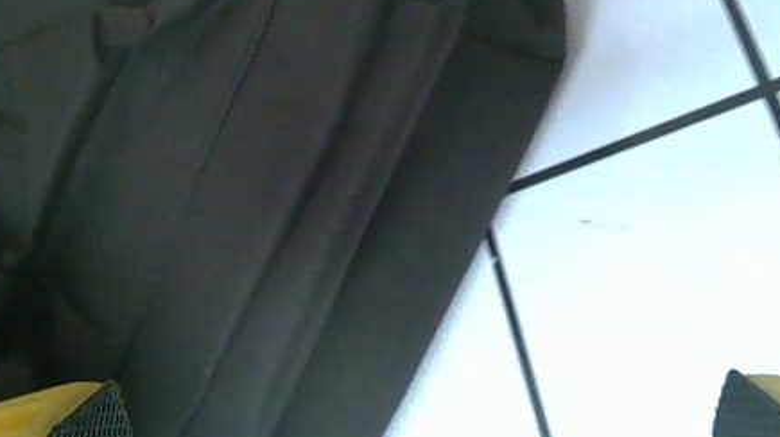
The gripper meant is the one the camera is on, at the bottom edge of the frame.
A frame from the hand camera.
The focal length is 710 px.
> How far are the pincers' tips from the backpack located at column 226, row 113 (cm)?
13.5 centimetres
